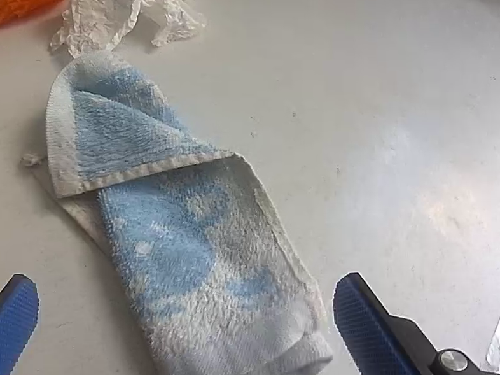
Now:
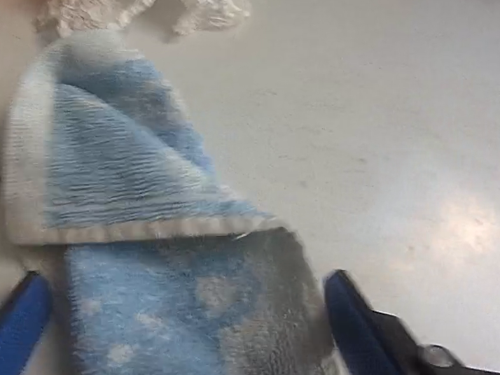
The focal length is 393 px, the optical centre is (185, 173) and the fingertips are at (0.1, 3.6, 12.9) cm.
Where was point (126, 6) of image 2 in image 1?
[117, 30]
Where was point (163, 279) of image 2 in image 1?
[164, 202]
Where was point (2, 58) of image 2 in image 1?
[29, 76]
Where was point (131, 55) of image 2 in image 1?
[123, 65]
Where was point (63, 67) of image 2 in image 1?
[77, 79]
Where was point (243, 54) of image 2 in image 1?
[204, 55]
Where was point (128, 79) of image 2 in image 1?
[123, 82]
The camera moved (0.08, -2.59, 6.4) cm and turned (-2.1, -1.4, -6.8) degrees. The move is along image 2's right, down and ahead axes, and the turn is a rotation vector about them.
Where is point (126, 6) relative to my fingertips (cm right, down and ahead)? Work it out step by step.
Match in image 1: (117, 30)
Lens distortion: noticeable, but triangulation still works here
Corrected for the turn = (117, 30) rotated by (2.1, 1.4, 6.8) degrees = (144, 7)
Disparity in x = 144 − 126 = 18 px
Pixels from centre = 144 − 185 = -41 px
Depth = (focal length × move right − pixels from centre × move ahead) / disparity = (393 × 0.08 − (-41) × 6.4) / 18 = (31.44 − (-262.4)) / 18 = 293.84 / 18 = 16.3 cm
Right of the camera ≈ -2.6 cm
Down from the camera ≈ -7.4 cm
From the fingertips = (right, down, depth) − fingertips = (-2.6, -7.4, 16.3) − (0.1, 3.6, 12.9) = (-2.7, -11.0, 3.4) cm
Is that point where the fingertips would close? no
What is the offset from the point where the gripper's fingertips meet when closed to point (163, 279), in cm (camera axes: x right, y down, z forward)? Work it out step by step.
Match in image 1: (164, 202)
Lens distortion: small
Corrected for the turn = (164, 202) rotated by (2.1, 1.4, 6.8) degrees = (171, 185)
Disparity in y = 185 − 279 = -94 px
Pixels from centre = 185 − 173 = 12 px
Depth = (focal length × move down − pixels from centre × move ahead) / disparity = (393 × (-2.59) − 12 × 6.4) / (-94) = (-1017.87 − 76.8) / (-94) = -1094.67 / (-94) = 11.6 cm
Right of the camera = (x − centre x) × depth / focal length = (163 − 185) × 11.6 / 393 = -0.6 cm
Down from the camera = (y − centre y) × depth / focal length = (279 − 173) × 11.6 / 393 = 3.1 cm
From the fingertips = (right, down, depth) − fingertips = (-0.6, 3.1, 11.6) − (0.1, 3.6, 12.9) = (-0.7, -0.5, -1.3) cm
Is that point where the fingertips would close? yes
